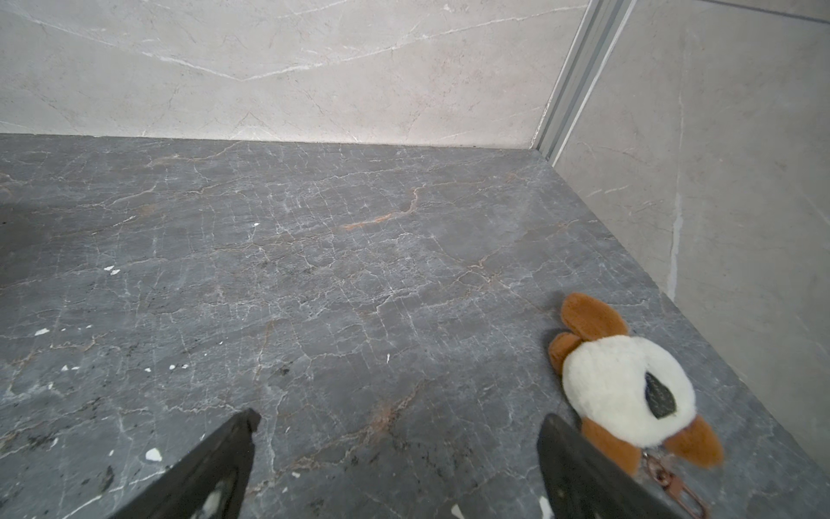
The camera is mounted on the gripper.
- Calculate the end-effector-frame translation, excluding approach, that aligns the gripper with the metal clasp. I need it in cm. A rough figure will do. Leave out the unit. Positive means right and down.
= (15, 10)
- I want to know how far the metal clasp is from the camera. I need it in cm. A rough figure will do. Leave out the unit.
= 17
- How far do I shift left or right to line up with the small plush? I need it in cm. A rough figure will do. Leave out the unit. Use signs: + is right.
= 13
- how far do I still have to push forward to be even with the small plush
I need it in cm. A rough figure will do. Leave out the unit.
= 6
